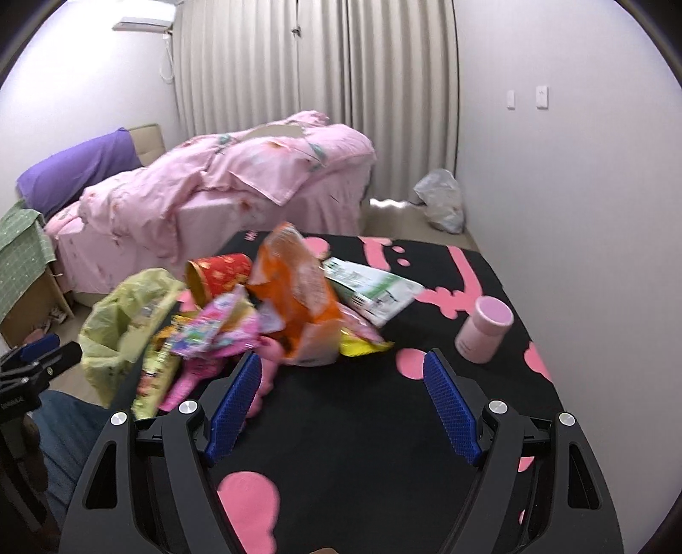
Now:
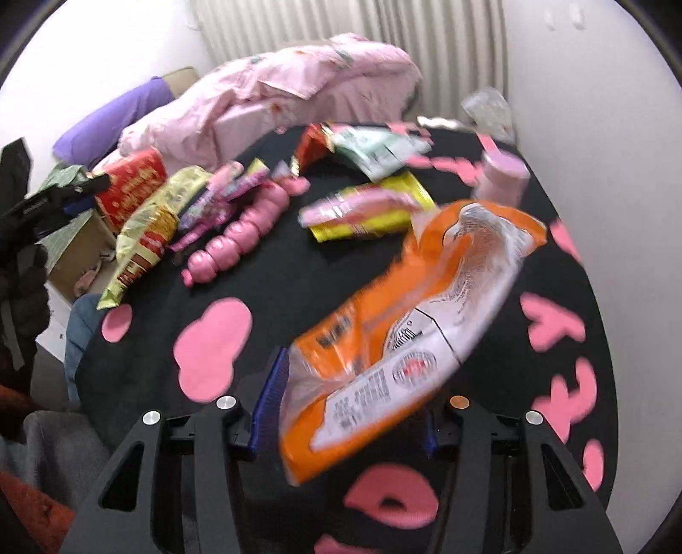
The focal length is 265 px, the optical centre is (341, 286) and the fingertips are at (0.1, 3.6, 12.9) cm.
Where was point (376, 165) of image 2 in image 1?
[378, 309]
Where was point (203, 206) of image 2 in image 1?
[186, 349]
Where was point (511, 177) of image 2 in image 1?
[499, 326]
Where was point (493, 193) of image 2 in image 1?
[479, 339]
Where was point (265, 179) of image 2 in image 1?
[259, 335]
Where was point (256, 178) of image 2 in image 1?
[249, 334]
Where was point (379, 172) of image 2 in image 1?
[383, 318]
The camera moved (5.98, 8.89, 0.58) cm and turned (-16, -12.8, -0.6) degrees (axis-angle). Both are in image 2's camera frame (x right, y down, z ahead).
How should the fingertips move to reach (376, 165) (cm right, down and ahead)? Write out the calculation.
Same point in image 1: (378, 309)
Lens distortion: too large to triangulate
Depth ≈ 25.1 cm
Right of the camera ≈ 3.6 cm
Down from the camera ≈ -12.5 cm
From the fingertips = (right, down, depth) - fingertips = (3.6, -12.5, 25.1) - (0.1, 3.6, 12.9) = (3.5, -16.1, 12.2) cm
Between the fingers? no
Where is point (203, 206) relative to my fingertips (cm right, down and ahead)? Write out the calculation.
Same point in image 1: (186, 349)
Lens distortion: too large to triangulate
Depth ≈ 25.7 cm
Right of the camera ≈ -15.5 cm
Down from the camera ≈ -9.0 cm
From the fingertips = (right, down, depth) - fingertips = (-15.5, -9.0, 25.7) - (0.1, 3.6, 12.9) = (-15.6, -12.6, 12.8) cm
Between the fingers? no
